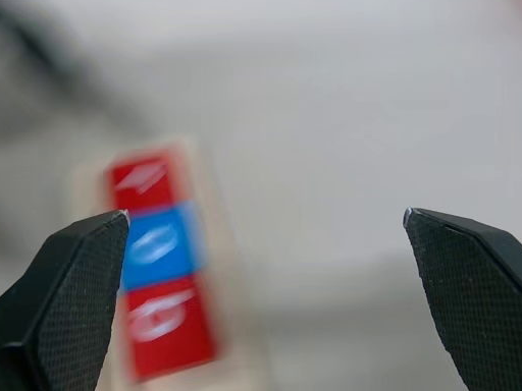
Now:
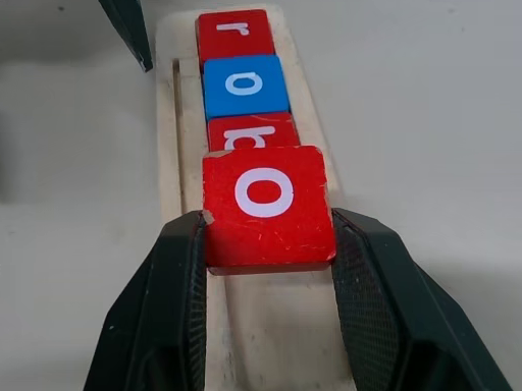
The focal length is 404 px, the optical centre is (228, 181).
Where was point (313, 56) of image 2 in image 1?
[205, 191]
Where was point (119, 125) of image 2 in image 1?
hidden
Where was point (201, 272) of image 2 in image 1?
on the gripper
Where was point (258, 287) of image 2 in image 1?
out of view
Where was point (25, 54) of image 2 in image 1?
out of view
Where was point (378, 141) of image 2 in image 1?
[269, 276]
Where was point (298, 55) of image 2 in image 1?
[191, 192]
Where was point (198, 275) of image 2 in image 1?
on the gripper
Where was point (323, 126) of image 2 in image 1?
[219, 269]
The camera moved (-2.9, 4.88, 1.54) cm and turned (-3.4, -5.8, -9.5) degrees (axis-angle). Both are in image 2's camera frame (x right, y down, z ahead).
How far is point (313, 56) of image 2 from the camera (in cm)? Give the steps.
Same point in image 1: (205, 191)
Lens distortion: small
With the camera's turn undone = (205, 191) rotated by (3.4, 5.8, 9.5) degrees = (246, 167)
Shift in y = 167 - 56 = 111 px
Pixels from centre = 167 - 181 = -14 px
Depth = (focal length * move down - pixels from centre * move ahead) / shift = (404 * 4.88 - (-14) * 1.54) / 111 = (1971.52 - (-21.56)) / 111 = 1993.08 / 111 = 18.0 cm
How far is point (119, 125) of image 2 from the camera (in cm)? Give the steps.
Same point in image 1: hidden, so can't triangulate
Depth ≈ 16.4 cm
